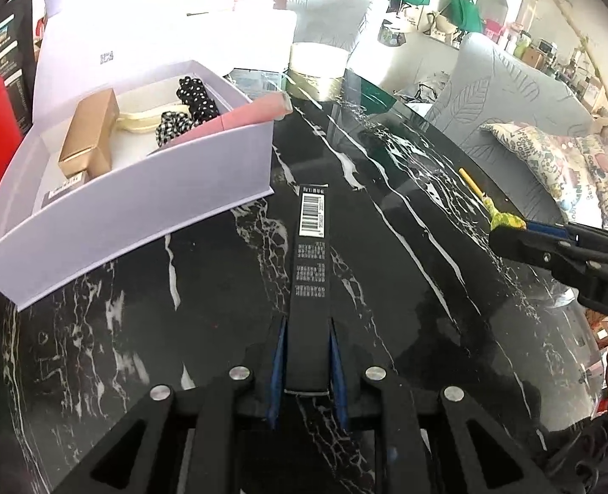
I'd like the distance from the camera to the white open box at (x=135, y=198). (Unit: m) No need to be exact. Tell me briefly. Roughly 0.12 metres.
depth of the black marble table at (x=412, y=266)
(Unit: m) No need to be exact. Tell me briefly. Somewhere near 0.16 metres.
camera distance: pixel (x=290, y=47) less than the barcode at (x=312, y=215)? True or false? False.
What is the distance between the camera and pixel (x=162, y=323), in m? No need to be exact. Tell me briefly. 0.12 metres, roughly.
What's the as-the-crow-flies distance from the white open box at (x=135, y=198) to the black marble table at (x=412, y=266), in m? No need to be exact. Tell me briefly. Around 0.18 metres.
